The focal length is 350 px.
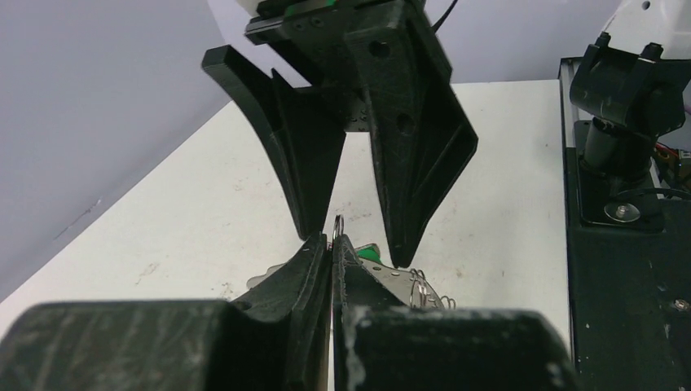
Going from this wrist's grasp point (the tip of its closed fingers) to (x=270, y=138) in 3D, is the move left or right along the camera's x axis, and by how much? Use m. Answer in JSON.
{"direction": "left", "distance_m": 0.034}

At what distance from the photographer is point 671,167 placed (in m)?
0.411

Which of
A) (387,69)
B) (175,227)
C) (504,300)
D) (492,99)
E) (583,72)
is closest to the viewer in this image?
(387,69)

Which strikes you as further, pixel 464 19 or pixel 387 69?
pixel 464 19

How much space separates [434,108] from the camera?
0.535 ft

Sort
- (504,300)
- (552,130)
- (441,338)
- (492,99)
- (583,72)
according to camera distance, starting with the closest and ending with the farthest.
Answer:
1. (441,338)
2. (504,300)
3. (583,72)
4. (552,130)
5. (492,99)

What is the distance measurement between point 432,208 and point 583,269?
244 mm

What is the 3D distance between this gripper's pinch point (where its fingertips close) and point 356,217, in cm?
31.3

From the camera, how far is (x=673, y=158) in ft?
1.371

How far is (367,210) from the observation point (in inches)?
18.43

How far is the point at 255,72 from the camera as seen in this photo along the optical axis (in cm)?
17.5

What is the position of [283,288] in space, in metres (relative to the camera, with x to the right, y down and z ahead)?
(-0.015, 0.022, 0.087)

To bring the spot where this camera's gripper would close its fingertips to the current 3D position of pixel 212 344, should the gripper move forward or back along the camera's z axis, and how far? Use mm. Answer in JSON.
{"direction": "back", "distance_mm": 115}

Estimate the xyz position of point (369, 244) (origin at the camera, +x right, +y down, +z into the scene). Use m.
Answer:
(0.031, 0.053, 0.417)

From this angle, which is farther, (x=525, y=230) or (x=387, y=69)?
(x=525, y=230)

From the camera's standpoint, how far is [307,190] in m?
0.209

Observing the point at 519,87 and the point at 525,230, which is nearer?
the point at 525,230

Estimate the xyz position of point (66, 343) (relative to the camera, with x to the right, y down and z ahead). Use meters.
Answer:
(-0.025, 0.013, 0.032)

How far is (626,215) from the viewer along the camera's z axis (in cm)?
36.4

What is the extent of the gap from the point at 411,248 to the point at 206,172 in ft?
1.793

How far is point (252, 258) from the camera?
452 millimetres

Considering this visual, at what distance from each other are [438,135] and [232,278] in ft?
1.124

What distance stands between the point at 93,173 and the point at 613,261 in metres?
0.787

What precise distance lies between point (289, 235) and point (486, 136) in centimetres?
32.5

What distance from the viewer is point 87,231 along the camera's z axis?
0.582m

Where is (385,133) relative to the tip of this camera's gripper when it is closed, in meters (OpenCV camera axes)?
(0.023, -0.045, 0.001)

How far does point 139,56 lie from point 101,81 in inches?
3.77
